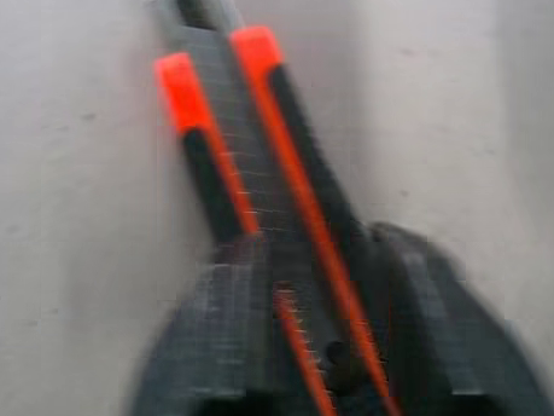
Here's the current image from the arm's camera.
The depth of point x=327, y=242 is 100 millimetres.
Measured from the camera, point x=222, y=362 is 61 millimetres away.
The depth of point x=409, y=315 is 72 millimetres.
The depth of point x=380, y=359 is 91 millimetres.
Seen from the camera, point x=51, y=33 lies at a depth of 106 millimetres.
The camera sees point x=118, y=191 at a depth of 105 millimetres.
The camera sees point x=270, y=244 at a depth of 98 millimetres.
